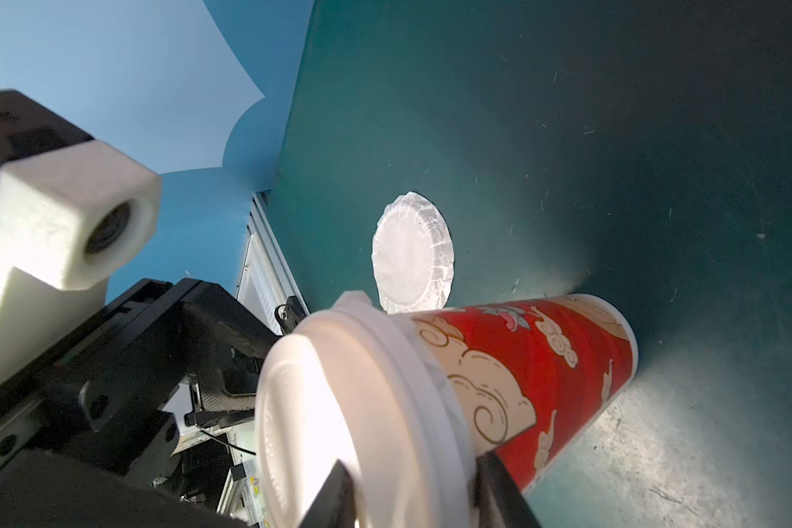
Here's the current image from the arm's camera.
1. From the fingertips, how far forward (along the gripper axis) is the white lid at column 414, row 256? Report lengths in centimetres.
24.2 cm.
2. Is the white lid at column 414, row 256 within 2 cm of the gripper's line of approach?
No.
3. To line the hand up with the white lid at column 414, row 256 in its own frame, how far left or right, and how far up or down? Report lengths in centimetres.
Right 0.3 cm, then down 4.6 cm.
